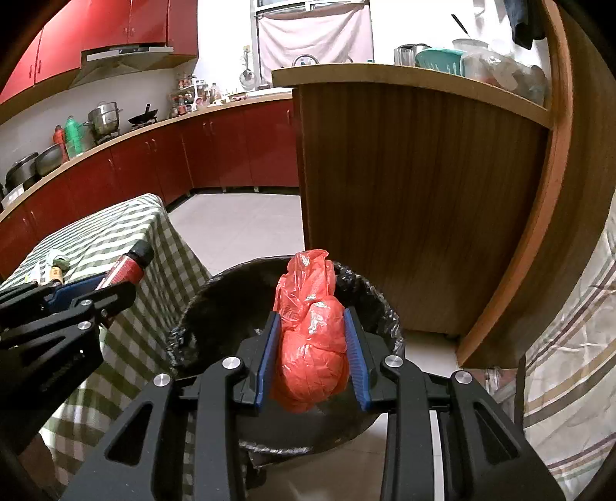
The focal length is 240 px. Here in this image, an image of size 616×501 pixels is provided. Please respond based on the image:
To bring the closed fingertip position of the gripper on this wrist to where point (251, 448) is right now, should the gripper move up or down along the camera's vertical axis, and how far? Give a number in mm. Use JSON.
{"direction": "down", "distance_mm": 101}

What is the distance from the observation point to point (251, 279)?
0.947 feet

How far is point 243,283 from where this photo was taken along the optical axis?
28.6 cm

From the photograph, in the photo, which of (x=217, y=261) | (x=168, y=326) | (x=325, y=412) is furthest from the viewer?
(x=217, y=261)

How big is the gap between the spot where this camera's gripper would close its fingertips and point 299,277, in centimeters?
3.0

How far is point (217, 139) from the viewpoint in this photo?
1616 millimetres

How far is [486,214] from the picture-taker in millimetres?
418

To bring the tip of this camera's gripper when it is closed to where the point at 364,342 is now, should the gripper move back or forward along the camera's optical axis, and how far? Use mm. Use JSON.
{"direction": "back", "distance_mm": 38}

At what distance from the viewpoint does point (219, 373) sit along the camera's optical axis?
2.74 inches

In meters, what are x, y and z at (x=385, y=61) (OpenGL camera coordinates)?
(0.620, 1.653, -1.389)

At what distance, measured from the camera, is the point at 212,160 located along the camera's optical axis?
1751mm

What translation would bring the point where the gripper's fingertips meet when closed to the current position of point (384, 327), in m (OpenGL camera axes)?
(0.070, -0.030, -0.089)

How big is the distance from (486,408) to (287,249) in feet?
4.01

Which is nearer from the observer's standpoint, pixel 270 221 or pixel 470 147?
pixel 470 147

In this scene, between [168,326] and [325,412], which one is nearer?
[325,412]

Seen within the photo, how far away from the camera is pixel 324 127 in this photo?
1.380 ft

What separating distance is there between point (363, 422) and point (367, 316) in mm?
127

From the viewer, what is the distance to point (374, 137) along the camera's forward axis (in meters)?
0.41

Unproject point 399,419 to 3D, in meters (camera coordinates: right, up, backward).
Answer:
(0.025, -0.045, -0.052)

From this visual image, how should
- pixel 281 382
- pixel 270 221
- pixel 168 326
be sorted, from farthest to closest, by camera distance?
pixel 270 221
pixel 168 326
pixel 281 382

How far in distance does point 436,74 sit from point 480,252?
0.41 metres

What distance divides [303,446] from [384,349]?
116mm

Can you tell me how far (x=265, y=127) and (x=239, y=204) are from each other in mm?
622

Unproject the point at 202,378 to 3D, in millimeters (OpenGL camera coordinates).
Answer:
(-37, -40, -66)

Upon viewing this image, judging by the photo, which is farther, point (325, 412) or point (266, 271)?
point (266, 271)

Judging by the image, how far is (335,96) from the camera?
374mm

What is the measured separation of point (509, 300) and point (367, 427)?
0.54m
